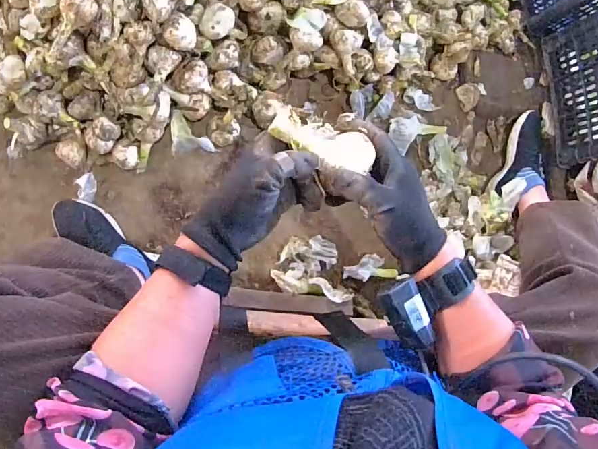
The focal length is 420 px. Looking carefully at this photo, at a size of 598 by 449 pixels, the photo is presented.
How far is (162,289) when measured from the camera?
0.324 metres

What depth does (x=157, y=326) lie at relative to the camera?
312mm

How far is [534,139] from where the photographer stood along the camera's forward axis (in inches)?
30.86

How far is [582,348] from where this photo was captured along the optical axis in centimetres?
41.4

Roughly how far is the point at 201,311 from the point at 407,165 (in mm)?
228

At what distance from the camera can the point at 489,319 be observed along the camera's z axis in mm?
360

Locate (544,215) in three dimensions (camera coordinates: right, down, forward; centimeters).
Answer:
(42.3, -0.4, 62.6)

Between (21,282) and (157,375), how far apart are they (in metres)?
0.155

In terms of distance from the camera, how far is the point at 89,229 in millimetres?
571

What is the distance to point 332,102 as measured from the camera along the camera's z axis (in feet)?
2.286

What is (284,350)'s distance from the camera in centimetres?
36.6

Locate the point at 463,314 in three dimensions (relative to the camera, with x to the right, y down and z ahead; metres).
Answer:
(0.153, 0.086, 0.359)

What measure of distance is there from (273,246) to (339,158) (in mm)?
326

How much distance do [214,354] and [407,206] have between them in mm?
225

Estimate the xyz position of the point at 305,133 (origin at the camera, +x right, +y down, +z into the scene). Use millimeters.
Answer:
(6, -84, 378)

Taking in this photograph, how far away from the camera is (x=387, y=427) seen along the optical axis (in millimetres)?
181
